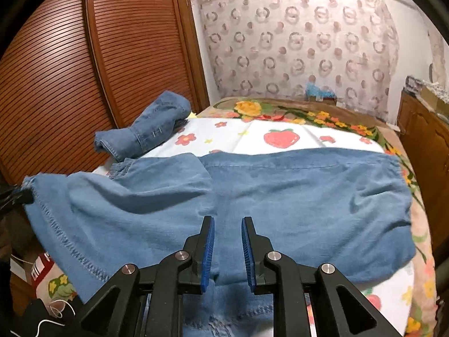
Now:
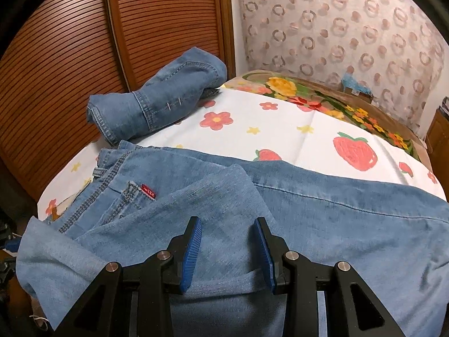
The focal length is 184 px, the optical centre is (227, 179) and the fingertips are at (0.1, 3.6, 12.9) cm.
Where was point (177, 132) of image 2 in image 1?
[160, 150]
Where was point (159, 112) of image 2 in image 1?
[148, 138]
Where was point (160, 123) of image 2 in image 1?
[149, 145]
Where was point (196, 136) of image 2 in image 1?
[173, 151]
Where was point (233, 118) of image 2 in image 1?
[196, 136]
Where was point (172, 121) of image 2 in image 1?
[156, 144]
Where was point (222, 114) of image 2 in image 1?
[189, 135]
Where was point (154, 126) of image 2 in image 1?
[145, 148]
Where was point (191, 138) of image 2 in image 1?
[169, 152]
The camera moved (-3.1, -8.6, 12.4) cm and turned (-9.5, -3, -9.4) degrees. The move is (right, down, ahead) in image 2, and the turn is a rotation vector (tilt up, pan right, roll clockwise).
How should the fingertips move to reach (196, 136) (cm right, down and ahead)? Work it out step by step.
In image 1: (173, 151)
Lens distortion: small
With the camera's turn undone = (173, 151) rotated by (9.5, 3, 9.4) degrees = (189, 111)
Shift in y = 111 - 136 = -25 px
Pixels from centre = 111 - 179 = -68 px
Depth = (focal length × move down - pixels from centre × move ahead) / shift = (184 × (-8.6) - (-68) × 12.4) / (-25) = (-1582.4 - (-843.2)) / (-25) = -739.2 / (-25) = 29.6 cm
Right of the camera ≈ -5.2 cm
Down from the camera ≈ -7.1 cm
Offset = (right, down, depth) - fingertips = (-5.2, -7.1, 29.6) - (0.1, 3.6, 12.9) = (-5.3, -10.7, 16.7) cm
If I closed now, would that point be between the fingertips? no
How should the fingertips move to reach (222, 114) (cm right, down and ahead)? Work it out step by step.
In image 1: (189, 135)
Lens distortion: small
With the camera's turn undone = (189, 135) rotated by (9.5, 3, 9.4) degrees = (208, 97)
Shift in y = 97 - 114 = -17 px
Pixels from centre = 97 - 179 = -82 px
Depth = (focal length × move down - pixels from centre × move ahead) / shift = (184 × (-8.6) - (-82) × 12.4) / (-17) = (-1582.4 - (-1016.8)) / (-17) = -565.6 / (-17) = 33.3 cm
Right of the camera ≈ -0.9 cm
Down from the camera ≈ -12.2 cm
Offset = (right, down, depth) - fingertips = (-0.9, -12.2, 33.3) - (0.1, 3.6, 12.9) = (-1.0, -15.8, 20.4) cm
If I closed now, would that point be between the fingertips? no
